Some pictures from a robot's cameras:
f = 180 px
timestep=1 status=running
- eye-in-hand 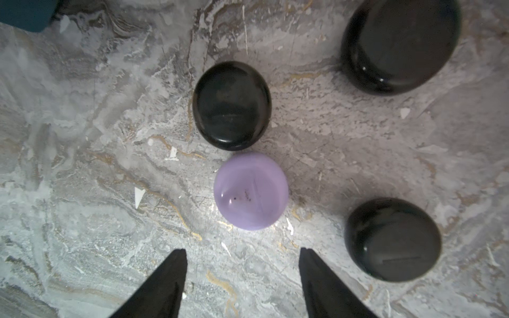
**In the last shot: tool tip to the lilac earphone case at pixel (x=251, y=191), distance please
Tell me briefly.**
Roughly 3.4cm.

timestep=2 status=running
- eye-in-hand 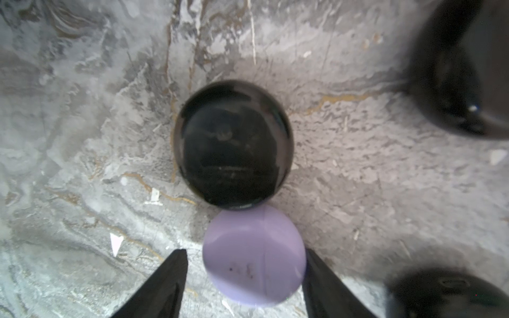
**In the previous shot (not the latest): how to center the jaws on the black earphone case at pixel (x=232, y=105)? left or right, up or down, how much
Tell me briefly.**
It needs 0.8cm left and 6.7cm up.

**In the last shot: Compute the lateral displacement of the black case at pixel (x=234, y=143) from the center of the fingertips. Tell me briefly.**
Looks like 0.4cm left.

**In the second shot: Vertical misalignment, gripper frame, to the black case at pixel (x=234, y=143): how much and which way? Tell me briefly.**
6.3cm up relative to the gripper axis.

